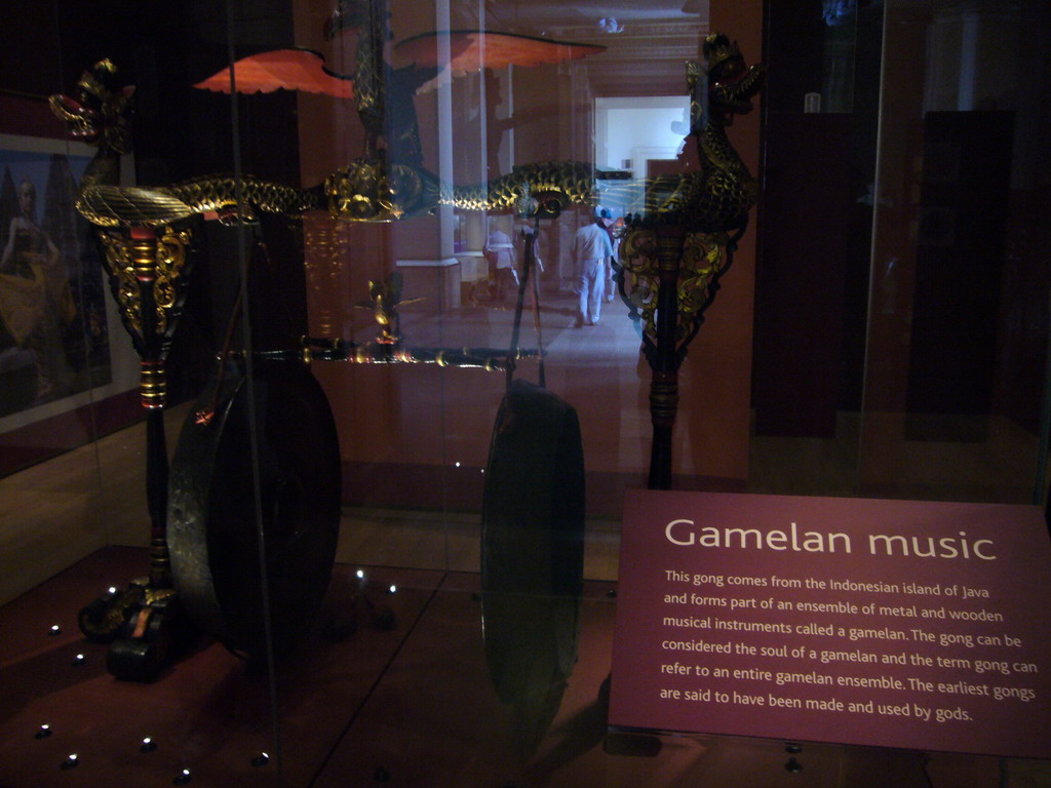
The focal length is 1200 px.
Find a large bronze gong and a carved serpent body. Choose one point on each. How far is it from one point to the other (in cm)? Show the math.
Large bronze gong: at (239, 510), depth ≈ 297.6 cm
Carved serpent body: at (425, 188), depth ≈ 279.6 cm
Gap across the image ≈ 90.4 cm
Depth gap = 297.6 - 279.6 = 18.0 cm
Total distance = √(gap across the image² + depth gap²) = √(90.4² + 18.0²) = 92.2 cm
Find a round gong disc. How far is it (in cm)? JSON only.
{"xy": [532, 554], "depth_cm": 280.1}
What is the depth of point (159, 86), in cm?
297.9
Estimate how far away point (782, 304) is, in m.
3.345
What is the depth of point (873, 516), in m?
2.275
